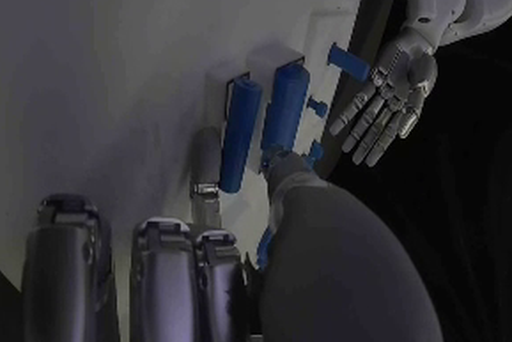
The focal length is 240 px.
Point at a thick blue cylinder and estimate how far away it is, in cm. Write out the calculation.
Position in the image: (287, 103)
Opposite edges: (267, 106), (302, 115)
Apparent size = √((302 - 267)² + (115 - 106)²) = 36 px
Actual size ≈ 2.3 cm
Depth = focal length · actual size / apparent size = 240 · 2.3 / 36 = 15.3 cm
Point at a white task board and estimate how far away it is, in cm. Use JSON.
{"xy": [71, 39], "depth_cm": 5.6}
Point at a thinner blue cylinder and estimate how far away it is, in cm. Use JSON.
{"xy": [245, 98], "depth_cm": 11.4}
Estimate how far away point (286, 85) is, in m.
0.137
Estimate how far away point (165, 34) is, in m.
0.084
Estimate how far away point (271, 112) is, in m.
0.149
